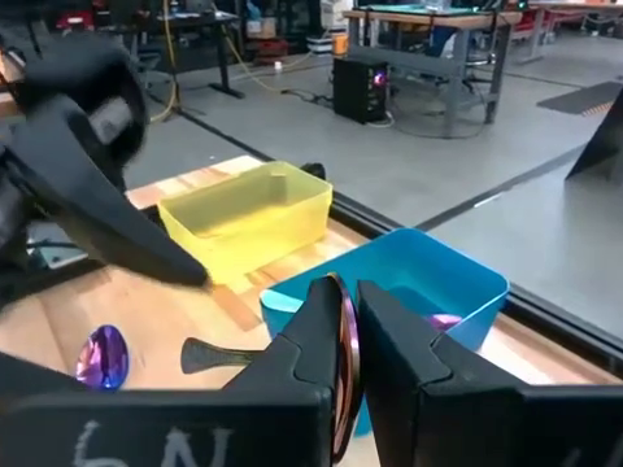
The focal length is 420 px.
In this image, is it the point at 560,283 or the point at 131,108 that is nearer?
the point at 131,108

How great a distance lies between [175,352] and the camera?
1.272ft

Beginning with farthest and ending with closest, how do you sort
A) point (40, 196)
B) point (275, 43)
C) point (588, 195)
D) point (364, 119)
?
point (275, 43) > point (364, 119) > point (588, 195) > point (40, 196)

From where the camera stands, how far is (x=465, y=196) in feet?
7.966

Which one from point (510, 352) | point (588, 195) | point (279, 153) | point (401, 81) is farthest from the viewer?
point (401, 81)

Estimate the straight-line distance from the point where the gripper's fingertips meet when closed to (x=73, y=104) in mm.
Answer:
120

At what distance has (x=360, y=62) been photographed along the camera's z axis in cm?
332.0

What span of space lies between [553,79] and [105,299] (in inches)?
202.25

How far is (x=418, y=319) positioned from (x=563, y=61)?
241.51 inches

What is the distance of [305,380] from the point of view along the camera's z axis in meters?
0.060

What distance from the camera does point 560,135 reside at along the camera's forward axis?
320.0 centimetres

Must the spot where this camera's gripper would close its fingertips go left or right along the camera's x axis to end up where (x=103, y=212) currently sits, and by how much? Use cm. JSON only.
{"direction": "left", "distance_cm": 7.7}

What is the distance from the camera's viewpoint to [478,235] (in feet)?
6.859

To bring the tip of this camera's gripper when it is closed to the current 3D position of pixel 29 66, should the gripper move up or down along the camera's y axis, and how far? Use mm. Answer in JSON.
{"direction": "up", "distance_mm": 77}

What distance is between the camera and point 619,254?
6.290 ft

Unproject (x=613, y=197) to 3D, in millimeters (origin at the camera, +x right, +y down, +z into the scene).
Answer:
(1713, -203, 2361)

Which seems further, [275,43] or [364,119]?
[275,43]

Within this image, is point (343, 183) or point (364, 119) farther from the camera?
point (364, 119)

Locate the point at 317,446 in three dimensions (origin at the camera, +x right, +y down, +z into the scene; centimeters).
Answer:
(0.1, 1.8, 3.6)

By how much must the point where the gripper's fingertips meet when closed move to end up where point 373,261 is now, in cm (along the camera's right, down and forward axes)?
(5.1, 1.0, 31.6)

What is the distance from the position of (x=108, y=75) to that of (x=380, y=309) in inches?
6.11

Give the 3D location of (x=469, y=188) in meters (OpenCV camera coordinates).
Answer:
(0.941, -0.268, 2.506)

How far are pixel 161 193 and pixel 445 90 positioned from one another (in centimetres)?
349.4

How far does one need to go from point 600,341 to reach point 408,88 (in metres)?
3.949

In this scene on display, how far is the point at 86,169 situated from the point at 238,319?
302 mm

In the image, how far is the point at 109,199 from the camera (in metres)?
0.135

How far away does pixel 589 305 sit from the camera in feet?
5.406
